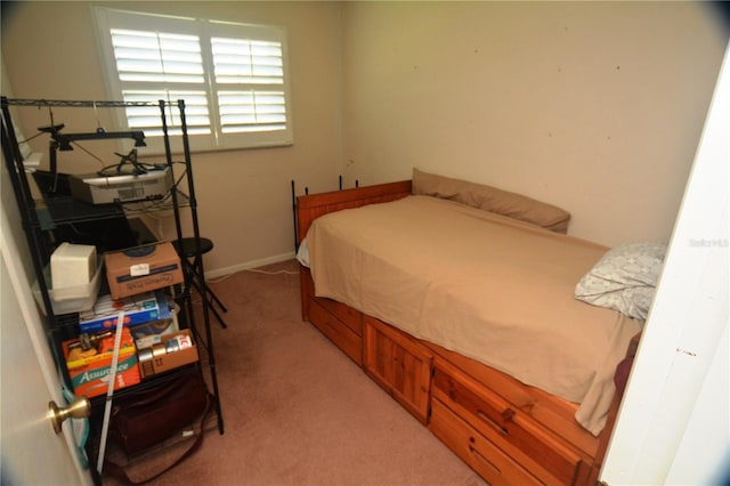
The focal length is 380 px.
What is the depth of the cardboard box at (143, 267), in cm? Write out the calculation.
Edges: (106, 276), (181, 260)
Physical span ~ 29.6 cm
Apparent span = sqrt((181 - 106)**2 + (276 - 260)**2) = 77 px
Depth = focal length * physical span / apparent span = 380 * 29.6 / 77 = 146.1 cm
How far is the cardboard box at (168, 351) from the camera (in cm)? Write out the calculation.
Edges: (138, 362), (196, 344)
Physical span ~ 25.2 cm
Apparent span = sqrt((196 - 138)**2 + (362 - 344)**2) = 61 px
Depth = focal length * physical span / apparent span = 380 * 25.2 / 61 = 157.0 cm
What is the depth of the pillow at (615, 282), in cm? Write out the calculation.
Edges: (654, 242), (629, 318)
Physical span ~ 28.2 cm
Apparent span = sqrt((654 - 629)**2 + (318 - 242)**2) = 80 px
Depth = focal length * physical span / apparent span = 380 * 28.2 / 80 = 133.9 cm
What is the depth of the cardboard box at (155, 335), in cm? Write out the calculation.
Edges: (134, 337), (178, 325)
Physical span ~ 19.3 cm
Apparent span = sqrt((178 - 134)**2 + (337 - 325)**2) = 46 px
Depth = focal length * physical span / apparent span = 380 * 19.3 / 46 = 159.4 cm
